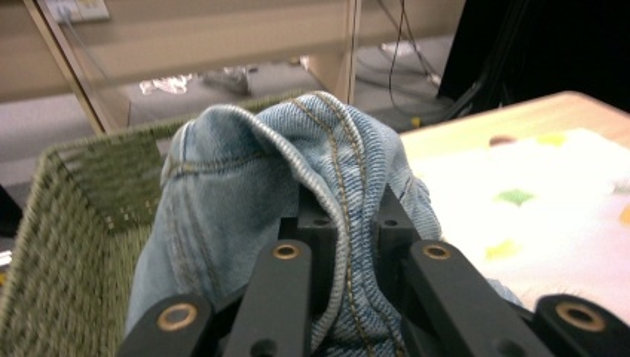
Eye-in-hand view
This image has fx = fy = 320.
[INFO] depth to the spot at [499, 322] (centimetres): 5.2
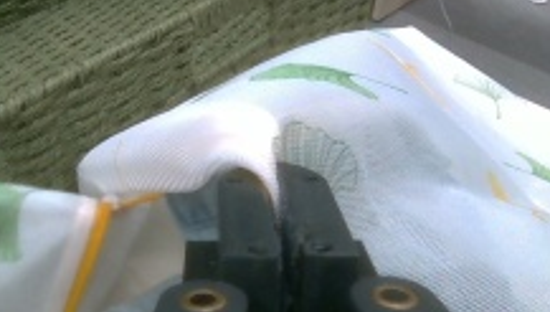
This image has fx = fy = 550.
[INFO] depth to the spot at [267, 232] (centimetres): 8.4
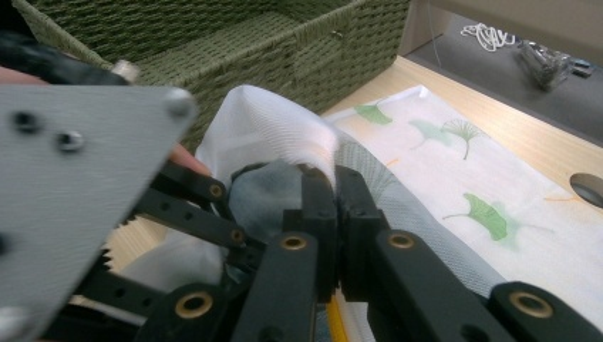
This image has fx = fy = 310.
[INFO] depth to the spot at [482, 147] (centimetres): 36.0
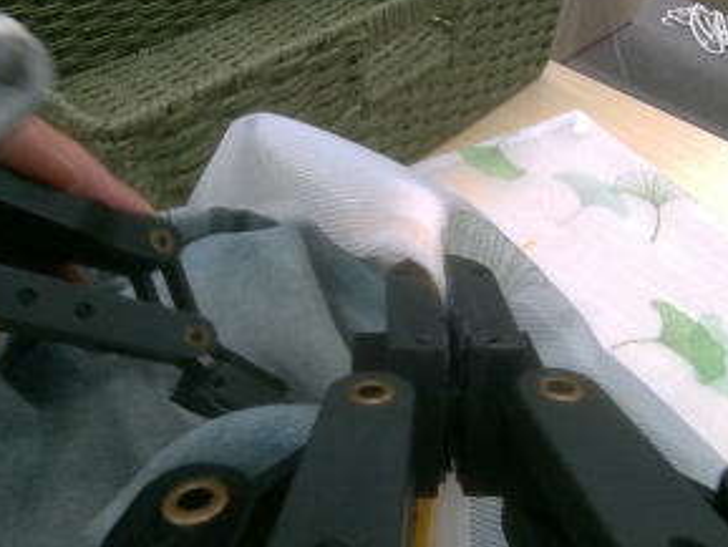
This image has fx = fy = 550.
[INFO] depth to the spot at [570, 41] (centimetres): 170.5
